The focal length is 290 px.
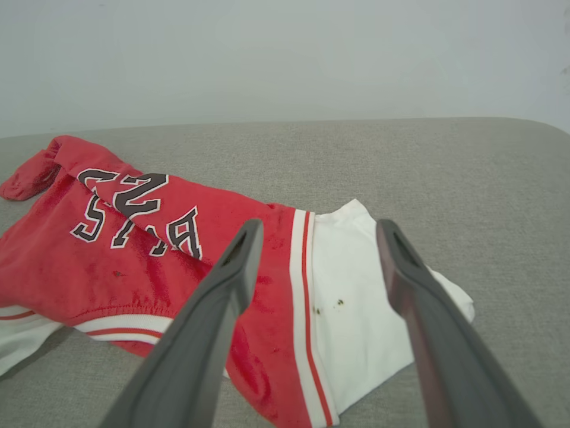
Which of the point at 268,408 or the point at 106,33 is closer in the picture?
the point at 268,408

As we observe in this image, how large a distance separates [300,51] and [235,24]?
0.120 m

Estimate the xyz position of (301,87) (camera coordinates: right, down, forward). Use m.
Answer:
(0.032, -0.246, 0.559)

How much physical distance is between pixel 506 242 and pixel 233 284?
0.251m

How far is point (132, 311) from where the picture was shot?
0.209 m

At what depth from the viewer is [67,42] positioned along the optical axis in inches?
22.36

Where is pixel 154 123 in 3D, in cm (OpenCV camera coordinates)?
(-28.3, -19.7, 65.9)

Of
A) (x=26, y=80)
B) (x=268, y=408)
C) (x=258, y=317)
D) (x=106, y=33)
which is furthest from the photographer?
(x=26, y=80)

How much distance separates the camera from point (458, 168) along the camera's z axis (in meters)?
0.304

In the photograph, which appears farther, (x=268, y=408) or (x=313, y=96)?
(x=313, y=96)

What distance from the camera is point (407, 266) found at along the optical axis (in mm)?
81

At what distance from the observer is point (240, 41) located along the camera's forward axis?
52.2cm

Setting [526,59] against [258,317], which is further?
[526,59]

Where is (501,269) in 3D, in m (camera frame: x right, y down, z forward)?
(0.172, 0.044, 0.213)

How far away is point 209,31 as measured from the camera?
1.700ft

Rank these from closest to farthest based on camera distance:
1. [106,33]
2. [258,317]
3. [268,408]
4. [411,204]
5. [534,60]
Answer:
[268,408] → [258,317] → [411,204] → [534,60] → [106,33]

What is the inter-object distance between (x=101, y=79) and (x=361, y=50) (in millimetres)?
517

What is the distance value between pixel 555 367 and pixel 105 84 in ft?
2.589

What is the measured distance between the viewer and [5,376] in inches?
8.38

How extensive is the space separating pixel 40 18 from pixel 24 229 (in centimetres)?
51.3

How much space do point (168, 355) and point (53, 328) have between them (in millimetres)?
222

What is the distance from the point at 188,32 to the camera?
0.524 meters

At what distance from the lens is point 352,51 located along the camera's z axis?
0.503m
